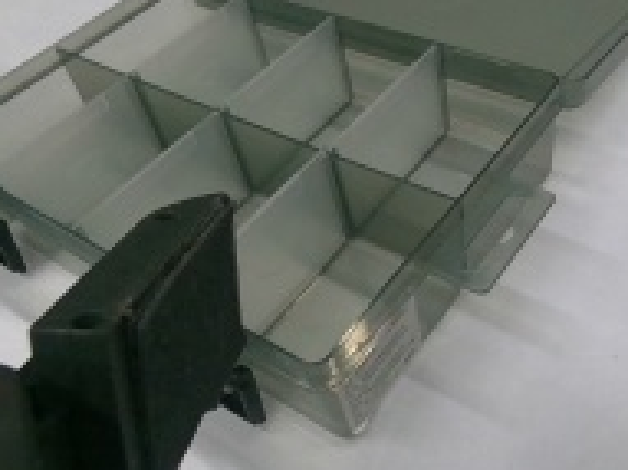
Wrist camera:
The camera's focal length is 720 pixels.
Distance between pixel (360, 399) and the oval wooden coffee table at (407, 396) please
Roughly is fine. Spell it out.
no oval wooden coffee table visible
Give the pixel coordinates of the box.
(267, 142)
